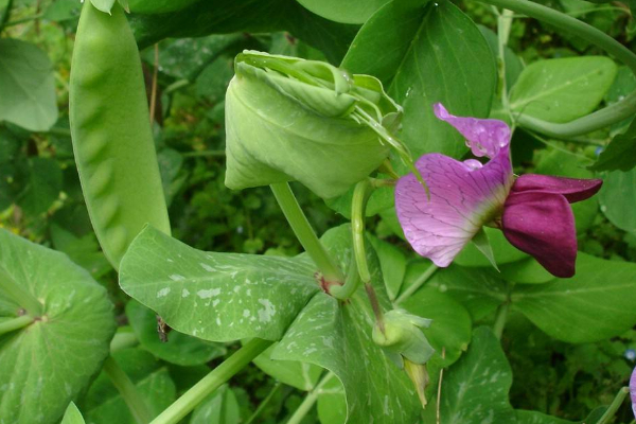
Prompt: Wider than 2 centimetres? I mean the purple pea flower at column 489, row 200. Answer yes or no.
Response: yes

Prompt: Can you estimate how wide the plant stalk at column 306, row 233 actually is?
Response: approx. 0.4 centimetres

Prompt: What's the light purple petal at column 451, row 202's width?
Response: approx. 2.2 centimetres

